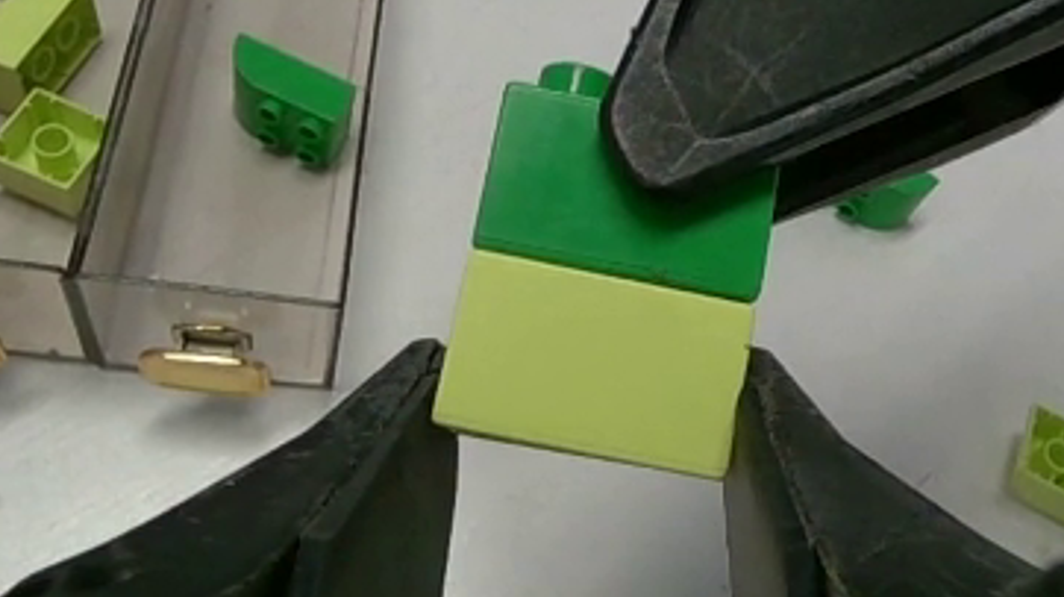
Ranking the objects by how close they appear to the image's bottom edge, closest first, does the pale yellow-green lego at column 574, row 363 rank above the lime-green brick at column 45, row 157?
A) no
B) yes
B)
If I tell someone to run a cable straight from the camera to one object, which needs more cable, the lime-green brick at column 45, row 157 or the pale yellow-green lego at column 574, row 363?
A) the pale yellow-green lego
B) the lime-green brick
B)
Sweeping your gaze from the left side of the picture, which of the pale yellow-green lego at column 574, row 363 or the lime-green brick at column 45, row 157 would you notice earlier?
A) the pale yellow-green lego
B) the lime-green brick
B)
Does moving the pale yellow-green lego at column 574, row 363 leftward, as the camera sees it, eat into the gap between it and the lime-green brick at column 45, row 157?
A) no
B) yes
B)
